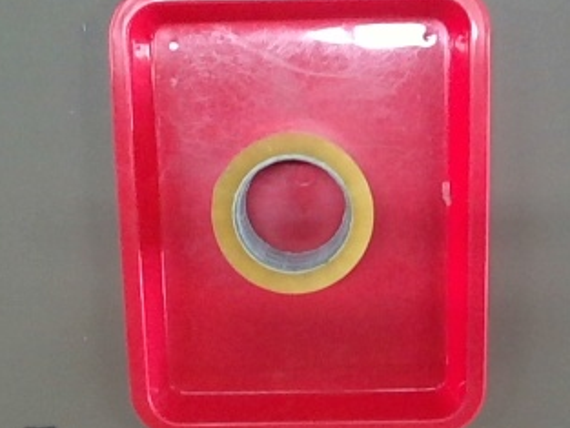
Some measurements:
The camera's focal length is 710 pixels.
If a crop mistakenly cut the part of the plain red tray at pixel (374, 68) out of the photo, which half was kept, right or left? left
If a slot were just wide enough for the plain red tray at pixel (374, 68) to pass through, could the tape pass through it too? yes
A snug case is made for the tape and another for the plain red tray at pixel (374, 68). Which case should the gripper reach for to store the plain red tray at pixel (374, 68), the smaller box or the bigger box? the bigger box
